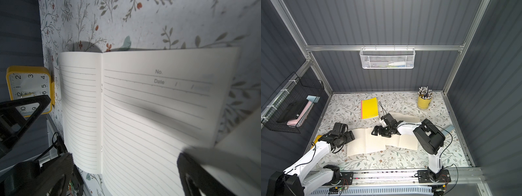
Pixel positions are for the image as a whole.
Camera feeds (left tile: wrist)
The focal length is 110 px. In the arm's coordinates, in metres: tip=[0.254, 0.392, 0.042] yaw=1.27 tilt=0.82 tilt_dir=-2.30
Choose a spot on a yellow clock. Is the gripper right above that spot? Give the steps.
Yellow clock: pixel (28, 90)
Going straight down, the gripper lands at: (148, 142)
Offset right in the image ≈ -0.377 m
Offset up in the image ≈ 0.028 m
Image right, in the arm's axes = (cos(yaw), sin(yaw)) = (cos(1.27), sin(1.27)) = (0.296, 0.955)
Image up, in the arm's axes = (-sin(yaw), cos(yaw)) = (-0.955, 0.296)
Move = offset right × image right + offset up × image up = -0.377 × (0.296, 0.955) + 0.028 × (-0.955, 0.296) = (-0.138, -0.352) m
New position = tip + move = (0.254, 0.392) + (-0.138, -0.352) = (0.116, 0.040) m
Length of the move = √((-0.138)² + (-0.352)²) = 0.378 m
Lined up (within 0.02 m)? 0.378 ≥ 0.02, so no
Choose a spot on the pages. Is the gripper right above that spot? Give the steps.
Pages: pixel (144, 110)
Going straight down, the gripper lands at: (148, 142)
Offset right in the image ≈ -0.005 m
Offset up in the image ≈ 0.033 m
Image right, in the arm's axes = (cos(yaw), sin(yaw)) = (cos(1.27), sin(1.27)) = (0.296, 0.955)
Image up, in the arm's axes = (-sin(yaw), cos(yaw)) = (-0.955, 0.296)
Move = offset right × image right + offset up × image up = -0.005 × (0.296, 0.955) + 0.033 × (-0.955, 0.296) = (-0.033, 0.005) m
New position = tip + move = (0.254, 0.392) + (-0.033, 0.005) = (0.221, 0.397) m
Length of the move = √((-0.033)² + 0.005²) = 0.033 m
Lined up (within 0.02 m)? 0.033 ≥ 0.02, so no
